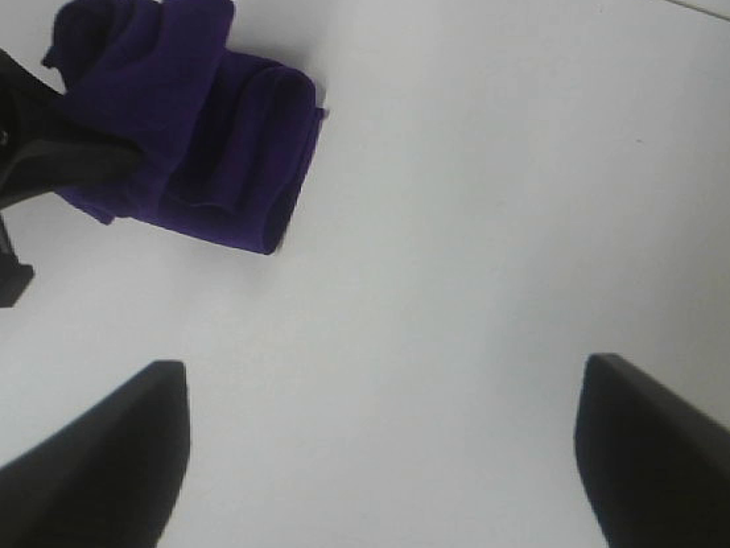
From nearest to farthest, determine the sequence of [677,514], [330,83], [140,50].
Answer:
1. [677,514]
2. [140,50]
3. [330,83]

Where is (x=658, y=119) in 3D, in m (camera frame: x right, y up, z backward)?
(0.169, 0.089, -0.375)

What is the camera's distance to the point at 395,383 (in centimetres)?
38.7

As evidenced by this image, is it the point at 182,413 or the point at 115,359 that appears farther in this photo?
the point at 115,359

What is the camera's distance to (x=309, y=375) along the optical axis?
0.394m

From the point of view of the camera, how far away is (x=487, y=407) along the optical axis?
379 mm

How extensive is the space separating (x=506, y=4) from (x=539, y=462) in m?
0.268

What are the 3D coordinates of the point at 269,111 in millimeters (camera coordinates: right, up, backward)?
(-54, 92, -369)

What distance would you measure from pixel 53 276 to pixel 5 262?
0.196 meters

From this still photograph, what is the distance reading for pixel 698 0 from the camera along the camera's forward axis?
1.237ft

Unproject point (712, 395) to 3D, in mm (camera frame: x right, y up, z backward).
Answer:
(190, -66, -364)

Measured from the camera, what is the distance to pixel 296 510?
39.1cm

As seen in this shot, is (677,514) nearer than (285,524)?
Yes

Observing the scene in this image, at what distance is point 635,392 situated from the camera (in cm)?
10.2

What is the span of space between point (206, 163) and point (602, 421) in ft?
1.004

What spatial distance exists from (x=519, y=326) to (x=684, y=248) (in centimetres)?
10.2

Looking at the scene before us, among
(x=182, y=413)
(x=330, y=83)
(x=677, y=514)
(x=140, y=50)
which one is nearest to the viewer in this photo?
(x=677, y=514)

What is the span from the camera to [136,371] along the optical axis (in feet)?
1.341

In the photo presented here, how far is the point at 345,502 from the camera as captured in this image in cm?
38.7

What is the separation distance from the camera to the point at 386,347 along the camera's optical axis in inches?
15.29

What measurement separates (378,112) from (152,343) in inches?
7.69

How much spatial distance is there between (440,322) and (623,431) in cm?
28.1

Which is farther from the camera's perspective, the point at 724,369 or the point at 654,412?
the point at 724,369
